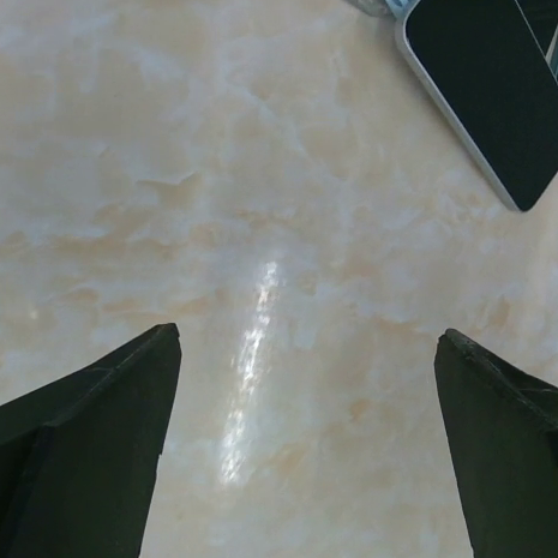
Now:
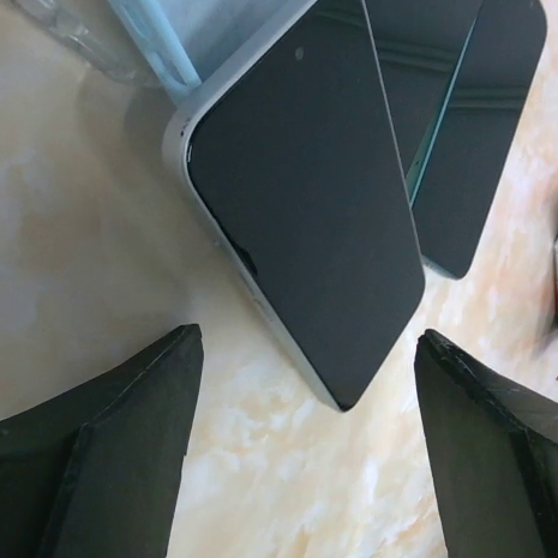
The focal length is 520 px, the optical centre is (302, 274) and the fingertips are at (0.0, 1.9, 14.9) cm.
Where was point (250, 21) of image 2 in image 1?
out of view
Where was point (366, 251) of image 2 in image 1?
[517, 95]
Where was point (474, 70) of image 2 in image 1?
out of view
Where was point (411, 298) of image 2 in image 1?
out of view
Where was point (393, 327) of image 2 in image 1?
[552, 156]
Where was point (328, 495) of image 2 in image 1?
[521, 279]
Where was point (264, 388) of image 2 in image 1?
[463, 186]
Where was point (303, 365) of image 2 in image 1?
[490, 176]
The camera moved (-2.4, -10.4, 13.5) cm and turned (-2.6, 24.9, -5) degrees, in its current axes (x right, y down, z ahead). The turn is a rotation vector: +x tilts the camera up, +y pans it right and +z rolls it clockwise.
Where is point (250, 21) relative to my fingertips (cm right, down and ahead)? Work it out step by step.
In image 1: out of view, so can't triangulate
Depth ≈ 13.0 cm
Right of the camera = (x - centre x) · depth / focal length = (250 - 302) · 13.0 / 520 = -1.3 cm
Down from the camera = (y - centre y) · depth / focal length = (21 - 274) · 13.0 / 520 = -6.3 cm
From the fingertips = (right, down, depth) - fingertips = (-1.3, -6.3, 13.0) - (0.0, 1.9, 14.9) = (-1.3, -8.2, -1.9) cm
Would the fingertips close on that exact spot? no
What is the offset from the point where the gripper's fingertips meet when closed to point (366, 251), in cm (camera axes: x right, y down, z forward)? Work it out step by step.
In image 1: (517, 95)
Lens distortion: small
Corrected for the turn = (517, 95) rotated by (2.6, -24.9, 5) degrees = (296, 92)
Shift in y = 92 - 251 = -159 px
Pixels from centre = 92 - 274 = -182 px
Depth = (focal length · move down - pixels from centre · move ahead) / shift = (520 · (-10.4) - (-182) · 13.5) / (-159) = (-5408 - (-2457)) / (-159) = -2951 / (-159) = 18.6 cm
Right of the camera = (x - centre x) · depth / focal length = (366 - 302) · 18.6 / 520 = 2.3 cm
Down from the camera = (y - centre y) · depth / focal length = (251 - 274) · 18.6 / 520 = -0.8 cm
From the fingertips = (right, down, depth) - fingertips = (2.3, -0.8, 18.6) - (0.0, 1.9, 14.9) = (2.3, -2.7, 3.7) cm
Would the fingertips close on that exact spot? no
